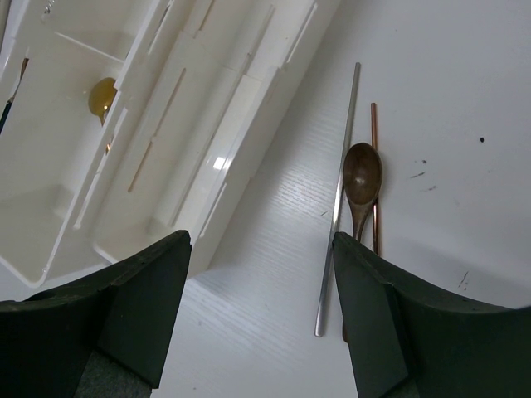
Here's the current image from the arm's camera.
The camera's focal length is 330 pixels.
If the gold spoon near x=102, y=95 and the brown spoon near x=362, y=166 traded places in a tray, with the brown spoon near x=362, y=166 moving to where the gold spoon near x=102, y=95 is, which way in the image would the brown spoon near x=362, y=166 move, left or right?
left
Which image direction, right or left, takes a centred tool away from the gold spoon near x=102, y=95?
right
